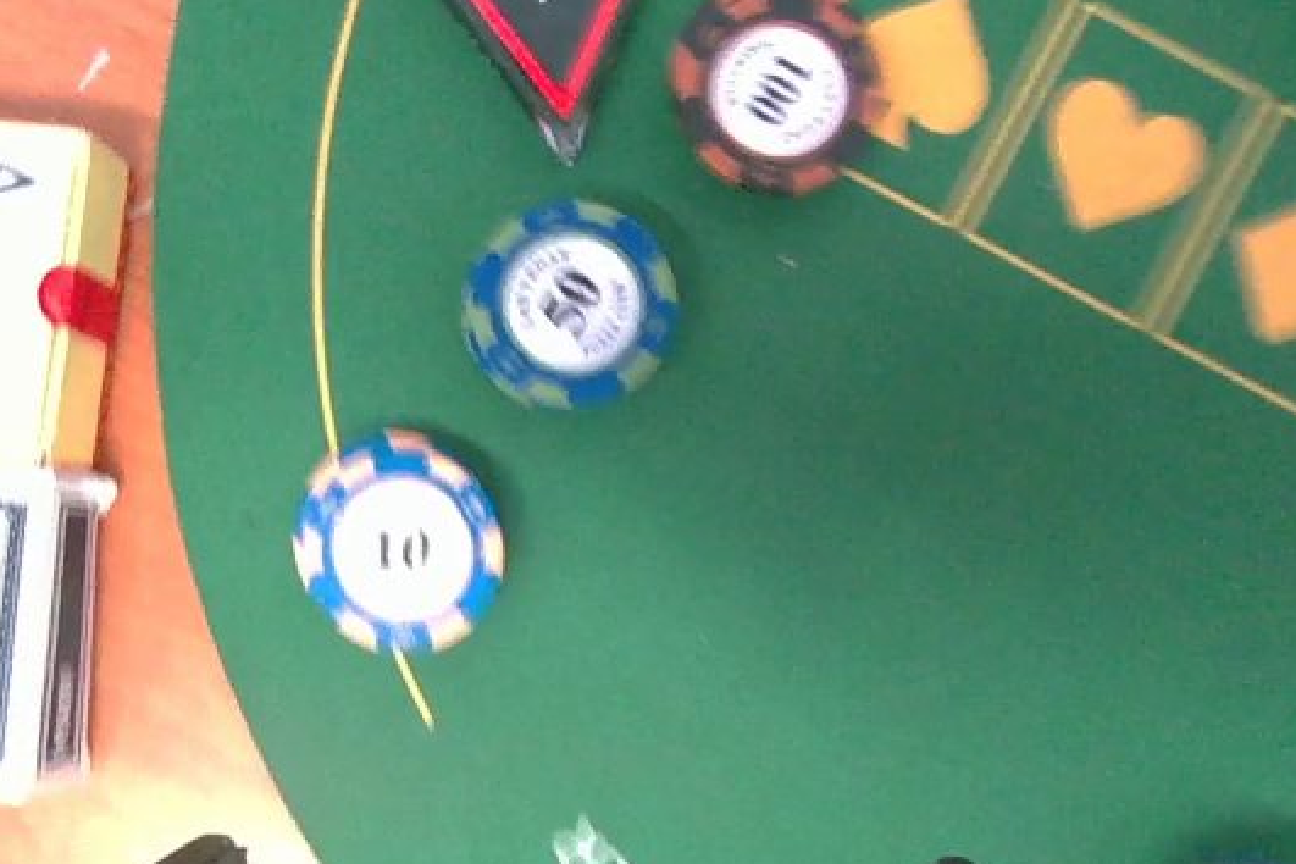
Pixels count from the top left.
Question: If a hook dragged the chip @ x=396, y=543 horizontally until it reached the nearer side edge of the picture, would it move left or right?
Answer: Left.

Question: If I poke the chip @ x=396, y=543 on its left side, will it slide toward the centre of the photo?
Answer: Yes.

